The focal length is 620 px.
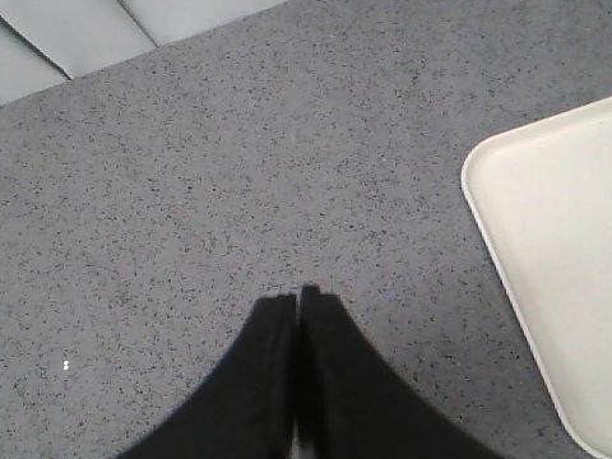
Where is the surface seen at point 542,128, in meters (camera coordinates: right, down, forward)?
(0.165, -0.071, 0.437)

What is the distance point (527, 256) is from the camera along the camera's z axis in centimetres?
41.2

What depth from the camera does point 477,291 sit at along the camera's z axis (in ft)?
1.36

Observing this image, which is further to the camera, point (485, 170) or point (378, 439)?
point (485, 170)

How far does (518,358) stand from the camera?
0.39 metres

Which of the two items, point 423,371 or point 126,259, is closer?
point 423,371

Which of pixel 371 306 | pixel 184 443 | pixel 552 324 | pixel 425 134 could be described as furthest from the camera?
pixel 425 134

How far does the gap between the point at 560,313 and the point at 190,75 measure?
1.171ft

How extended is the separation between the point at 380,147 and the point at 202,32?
0.22 metres

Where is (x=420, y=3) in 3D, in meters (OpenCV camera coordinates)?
(0.096, -0.191, 0.520)

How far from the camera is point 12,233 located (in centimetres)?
52.8

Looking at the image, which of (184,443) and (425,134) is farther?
(425,134)

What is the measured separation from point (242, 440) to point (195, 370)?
15.03 inches

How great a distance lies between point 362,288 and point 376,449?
1.200ft

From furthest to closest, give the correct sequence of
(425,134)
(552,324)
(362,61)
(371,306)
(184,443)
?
(362,61) > (425,134) > (371,306) > (552,324) > (184,443)

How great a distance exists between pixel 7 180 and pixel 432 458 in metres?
0.56

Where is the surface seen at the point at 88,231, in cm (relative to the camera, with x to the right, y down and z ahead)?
(-17.8, 0.1, 51.1)

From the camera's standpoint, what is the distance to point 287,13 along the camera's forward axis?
55.2 cm

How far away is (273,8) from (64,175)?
0.24m

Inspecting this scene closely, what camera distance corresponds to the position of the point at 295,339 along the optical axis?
0.11 m

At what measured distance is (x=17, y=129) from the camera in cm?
57.6

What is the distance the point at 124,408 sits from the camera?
1.449 feet

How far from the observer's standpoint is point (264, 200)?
0.48 meters
